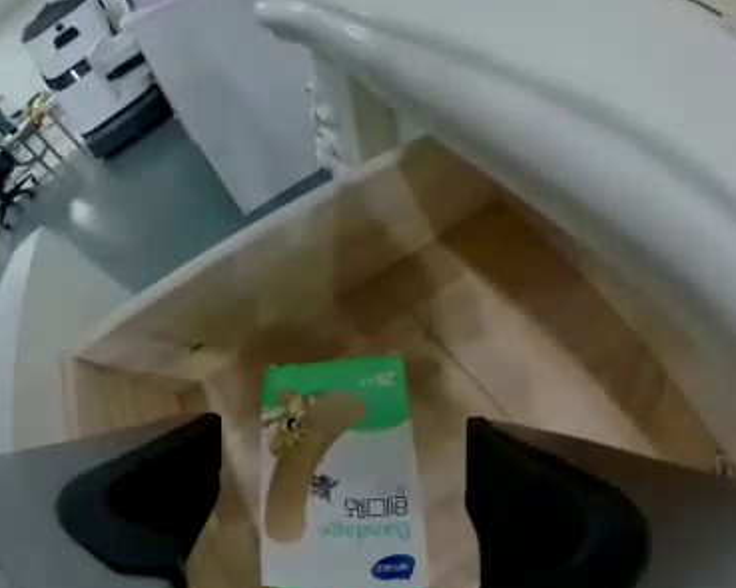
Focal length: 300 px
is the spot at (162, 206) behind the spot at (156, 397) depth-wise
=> Yes.
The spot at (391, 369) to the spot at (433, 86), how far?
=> 13.6 cm.
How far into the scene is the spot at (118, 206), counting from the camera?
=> 123.4 cm.
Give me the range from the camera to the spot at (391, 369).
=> 16.7 cm.
